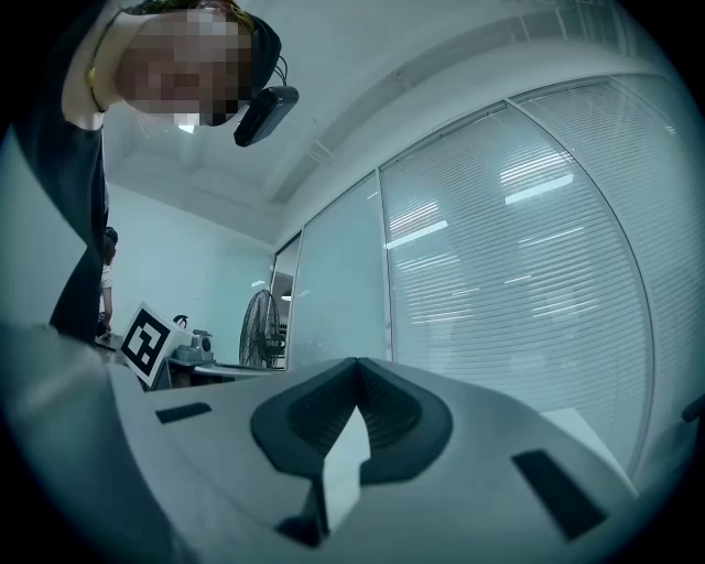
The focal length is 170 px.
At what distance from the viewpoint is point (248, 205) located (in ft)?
7.399

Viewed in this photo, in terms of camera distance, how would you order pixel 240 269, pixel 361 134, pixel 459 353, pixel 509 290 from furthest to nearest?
pixel 240 269 → pixel 361 134 → pixel 459 353 → pixel 509 290

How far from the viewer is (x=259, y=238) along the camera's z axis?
7.536 ft

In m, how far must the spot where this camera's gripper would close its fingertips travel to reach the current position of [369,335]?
0.808

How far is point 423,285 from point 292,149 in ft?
7.463

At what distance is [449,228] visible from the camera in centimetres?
69.3

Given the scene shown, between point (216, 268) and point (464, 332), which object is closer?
point (464, 332)

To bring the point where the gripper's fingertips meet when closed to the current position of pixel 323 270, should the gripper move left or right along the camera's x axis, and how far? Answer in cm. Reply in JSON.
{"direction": "left", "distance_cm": 24.4}

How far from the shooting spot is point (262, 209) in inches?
95.22

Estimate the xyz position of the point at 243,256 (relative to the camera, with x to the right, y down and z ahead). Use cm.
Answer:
(-156.4, -33.2, 209.3)

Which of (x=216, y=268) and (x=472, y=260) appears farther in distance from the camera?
(x=216, y=268)

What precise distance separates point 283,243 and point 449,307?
210.7 cm

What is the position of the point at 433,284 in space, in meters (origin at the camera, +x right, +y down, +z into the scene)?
(0.350, 0.023, 0.696)

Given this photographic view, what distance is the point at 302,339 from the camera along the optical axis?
1.304 meters

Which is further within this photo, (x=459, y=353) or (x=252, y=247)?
(x=252, y=247)

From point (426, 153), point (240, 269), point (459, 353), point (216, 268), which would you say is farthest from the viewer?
point (240, 269)

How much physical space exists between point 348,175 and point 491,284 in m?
1.442

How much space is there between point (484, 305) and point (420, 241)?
16.64 inches

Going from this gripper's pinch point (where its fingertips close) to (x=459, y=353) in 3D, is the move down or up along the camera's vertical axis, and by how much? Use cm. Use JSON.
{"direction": "down", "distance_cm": 22.8}

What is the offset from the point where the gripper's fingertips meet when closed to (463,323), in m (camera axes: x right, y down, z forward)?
(0.428, 0.117, 0.460)

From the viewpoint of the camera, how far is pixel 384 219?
1.002 meters

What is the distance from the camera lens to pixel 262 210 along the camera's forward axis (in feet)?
7.920

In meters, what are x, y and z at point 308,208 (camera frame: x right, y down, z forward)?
(-0.535, -0.835, 1.836)

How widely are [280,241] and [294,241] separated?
41.0 cm

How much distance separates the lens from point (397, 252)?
88.2 centimetres

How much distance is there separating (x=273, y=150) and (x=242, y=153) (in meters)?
0.473

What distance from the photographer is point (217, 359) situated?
1.571m
